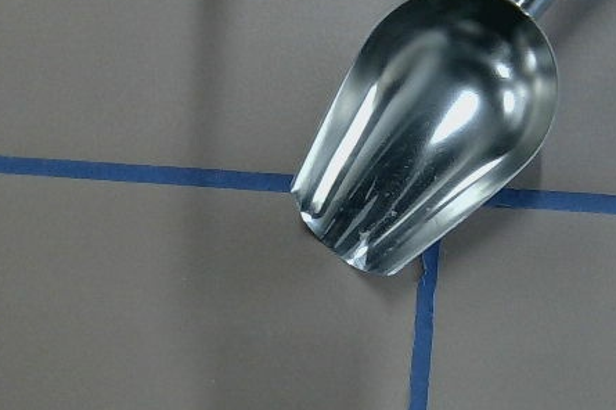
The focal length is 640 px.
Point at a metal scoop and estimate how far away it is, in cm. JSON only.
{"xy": [435, 121], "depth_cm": 31.4}
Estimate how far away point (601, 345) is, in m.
0.327
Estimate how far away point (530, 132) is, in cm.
29.9
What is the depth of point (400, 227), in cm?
32.2
